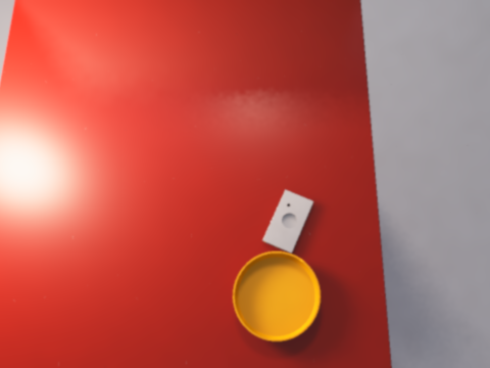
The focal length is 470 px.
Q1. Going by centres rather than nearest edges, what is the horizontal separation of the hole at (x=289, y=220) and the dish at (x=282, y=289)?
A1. ~135 millimeters

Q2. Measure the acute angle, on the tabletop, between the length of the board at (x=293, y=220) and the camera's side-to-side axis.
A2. ~65 degrees

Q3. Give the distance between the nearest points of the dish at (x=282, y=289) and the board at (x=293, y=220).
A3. ~7 millimeters

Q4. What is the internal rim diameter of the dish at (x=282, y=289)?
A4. ~144 millimeters

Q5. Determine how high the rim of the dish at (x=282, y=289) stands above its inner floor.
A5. ~21 millimeters

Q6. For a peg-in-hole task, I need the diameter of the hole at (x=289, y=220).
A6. ~28 millimeters

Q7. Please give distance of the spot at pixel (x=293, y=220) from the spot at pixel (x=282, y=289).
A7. ~127 millimeters

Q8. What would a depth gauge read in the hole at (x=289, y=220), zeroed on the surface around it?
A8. ~7 millimeters

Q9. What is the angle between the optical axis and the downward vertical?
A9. ~18 degrees

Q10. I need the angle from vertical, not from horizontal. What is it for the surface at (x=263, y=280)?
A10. ~90 degrees

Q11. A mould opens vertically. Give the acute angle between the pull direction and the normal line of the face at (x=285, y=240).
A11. ~0 degrees

